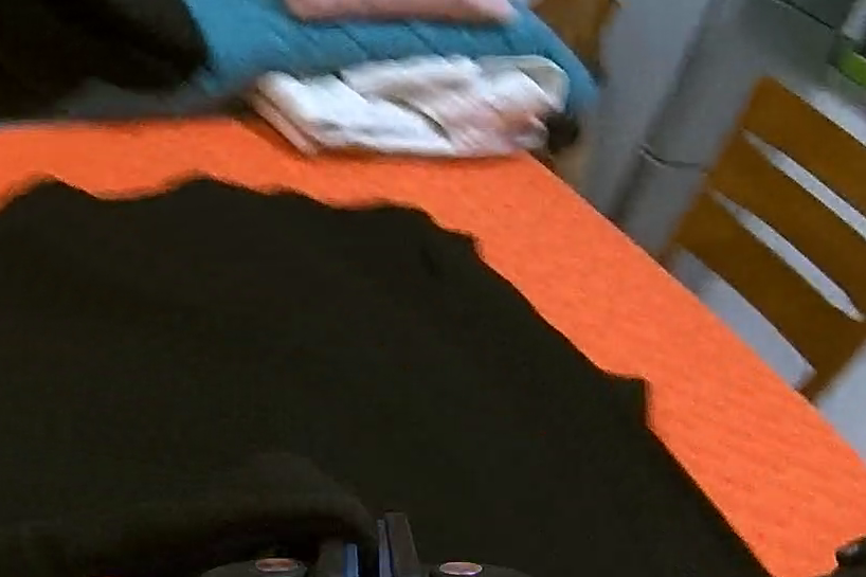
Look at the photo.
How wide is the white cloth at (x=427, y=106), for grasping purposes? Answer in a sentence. Edge to edge, the white cloth at (x=427, y=106) spans 7.7 cm.
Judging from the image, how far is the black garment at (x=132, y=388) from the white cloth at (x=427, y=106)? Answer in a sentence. The Euclidean distance from the black garment at (x=132, y=388) to the white cloth at (x=427, y=106) measures 39.1 cm.
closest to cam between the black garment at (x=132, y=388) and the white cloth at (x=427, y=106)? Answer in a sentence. Of the black garment at (x=132, y=388) and the white cloth at (x=427, y=106), the camera is closer to the black garment.
